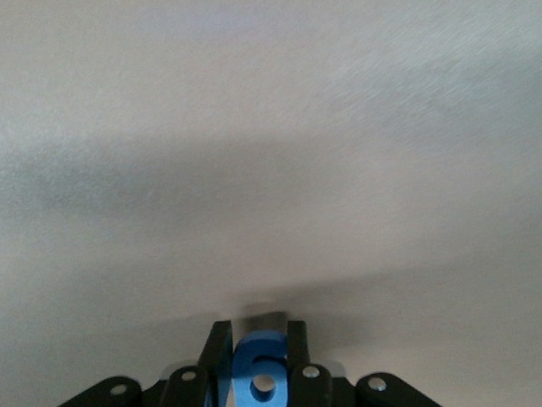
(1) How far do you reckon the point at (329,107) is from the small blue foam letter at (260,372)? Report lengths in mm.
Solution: about 106 millimeters
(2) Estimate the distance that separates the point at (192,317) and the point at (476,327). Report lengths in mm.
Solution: about 126 millimeters
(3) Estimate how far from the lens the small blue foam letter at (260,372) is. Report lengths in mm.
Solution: about 149 millimeters
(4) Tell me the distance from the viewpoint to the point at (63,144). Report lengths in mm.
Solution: about 160 millimeters
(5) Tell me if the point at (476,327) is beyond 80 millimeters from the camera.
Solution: yes
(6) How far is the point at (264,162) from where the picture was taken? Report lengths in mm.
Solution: about 158 millimeters
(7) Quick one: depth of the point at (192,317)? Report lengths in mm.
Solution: about 173 millimeters
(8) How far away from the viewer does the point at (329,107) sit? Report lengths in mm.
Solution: about 153 millimeters
